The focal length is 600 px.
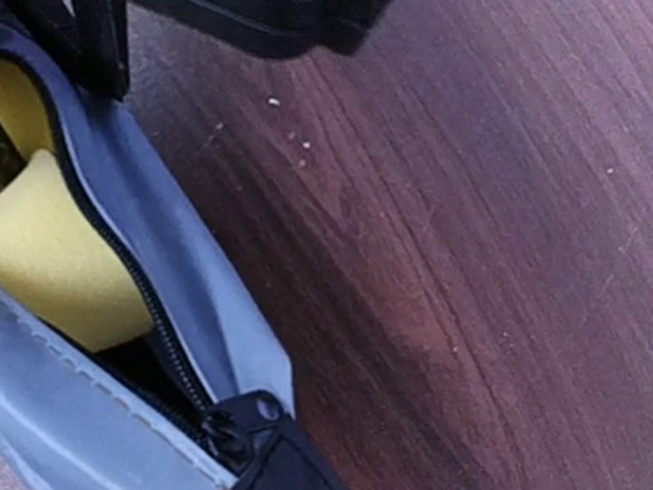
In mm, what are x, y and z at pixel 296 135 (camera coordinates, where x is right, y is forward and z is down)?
(-11, 230, -43)

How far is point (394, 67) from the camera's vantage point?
24.7 cm

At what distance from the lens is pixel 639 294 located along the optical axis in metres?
0.256

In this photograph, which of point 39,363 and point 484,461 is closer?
point 39,363

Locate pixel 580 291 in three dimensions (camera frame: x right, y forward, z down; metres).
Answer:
(0.113, 0.248, 0.019)

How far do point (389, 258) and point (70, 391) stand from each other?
5.86 inches

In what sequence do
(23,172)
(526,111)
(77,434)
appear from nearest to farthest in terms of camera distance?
(77,434), (23,172), (526,111)

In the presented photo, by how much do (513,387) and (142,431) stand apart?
174 mm

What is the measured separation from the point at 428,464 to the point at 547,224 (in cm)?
11.4

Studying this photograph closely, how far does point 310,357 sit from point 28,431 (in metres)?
0.130

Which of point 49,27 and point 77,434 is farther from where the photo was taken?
point 49,27

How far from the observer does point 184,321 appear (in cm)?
11.2

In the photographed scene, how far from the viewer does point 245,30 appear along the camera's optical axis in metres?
0.063

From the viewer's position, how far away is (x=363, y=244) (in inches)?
8.96

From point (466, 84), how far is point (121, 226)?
0.185m

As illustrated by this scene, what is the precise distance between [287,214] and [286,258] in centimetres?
1.7

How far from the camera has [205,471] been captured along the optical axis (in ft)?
0.316

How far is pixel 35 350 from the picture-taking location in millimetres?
103

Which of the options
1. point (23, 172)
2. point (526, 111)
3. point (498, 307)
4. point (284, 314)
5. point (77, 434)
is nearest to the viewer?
point (77, 434)

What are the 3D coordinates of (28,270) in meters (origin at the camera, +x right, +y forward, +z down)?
(-0.060, 0.110, 0.005)

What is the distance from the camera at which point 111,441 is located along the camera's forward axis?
0.315 feet

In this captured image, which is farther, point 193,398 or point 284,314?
point 284,314

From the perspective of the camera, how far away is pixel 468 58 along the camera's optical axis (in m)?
0.257
